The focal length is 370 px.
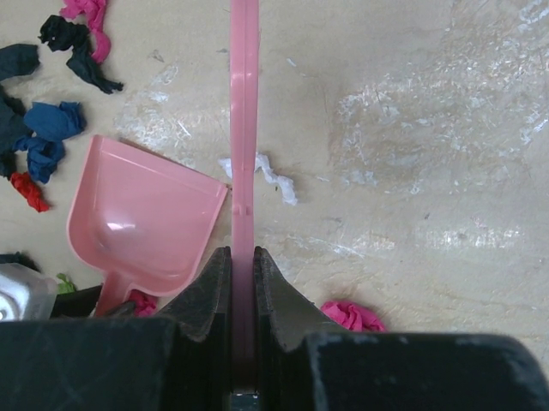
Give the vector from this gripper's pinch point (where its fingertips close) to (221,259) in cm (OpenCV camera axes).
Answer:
(-0.5, -1.0, -2.1)

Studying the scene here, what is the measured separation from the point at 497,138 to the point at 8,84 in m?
0.473

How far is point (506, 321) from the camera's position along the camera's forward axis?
309 mm

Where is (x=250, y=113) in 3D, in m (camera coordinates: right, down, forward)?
(-0.009, -0.032, 0.132)

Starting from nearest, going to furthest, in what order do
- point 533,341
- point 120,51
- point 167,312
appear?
point 167,312
point 533,341
point 120,51

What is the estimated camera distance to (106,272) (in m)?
0.367

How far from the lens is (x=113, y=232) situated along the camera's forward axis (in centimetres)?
39.2

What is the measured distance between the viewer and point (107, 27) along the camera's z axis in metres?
0.342

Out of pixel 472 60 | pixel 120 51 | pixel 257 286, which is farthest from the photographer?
pixel 120 51

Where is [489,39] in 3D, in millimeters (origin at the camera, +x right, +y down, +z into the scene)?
(149, -116, 270)

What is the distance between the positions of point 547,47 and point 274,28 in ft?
0.630

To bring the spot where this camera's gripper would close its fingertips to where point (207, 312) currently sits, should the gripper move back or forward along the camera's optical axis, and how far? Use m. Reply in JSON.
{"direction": "back", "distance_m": 0.064}

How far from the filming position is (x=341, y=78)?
30.0cm

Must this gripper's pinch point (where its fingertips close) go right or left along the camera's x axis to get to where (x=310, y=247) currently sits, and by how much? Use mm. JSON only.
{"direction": "right", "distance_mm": 44}

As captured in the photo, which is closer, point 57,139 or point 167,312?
point 167,312

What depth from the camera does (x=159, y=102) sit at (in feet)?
1.131

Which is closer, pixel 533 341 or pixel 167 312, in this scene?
pixel 167 312

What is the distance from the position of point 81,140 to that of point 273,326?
1.233ft

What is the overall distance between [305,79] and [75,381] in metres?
0.305

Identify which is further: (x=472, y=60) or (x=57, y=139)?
(x=57, y=139)

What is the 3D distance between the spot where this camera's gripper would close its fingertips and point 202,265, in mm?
236

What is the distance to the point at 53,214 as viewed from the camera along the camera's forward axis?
40.9cm

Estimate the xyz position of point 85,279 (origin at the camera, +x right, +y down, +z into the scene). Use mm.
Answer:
(-222, 87, 418)

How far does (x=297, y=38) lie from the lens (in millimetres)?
302

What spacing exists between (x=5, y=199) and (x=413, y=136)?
0.454m

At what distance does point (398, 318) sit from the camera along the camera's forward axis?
13.08 inches

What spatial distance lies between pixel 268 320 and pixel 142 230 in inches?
13.04
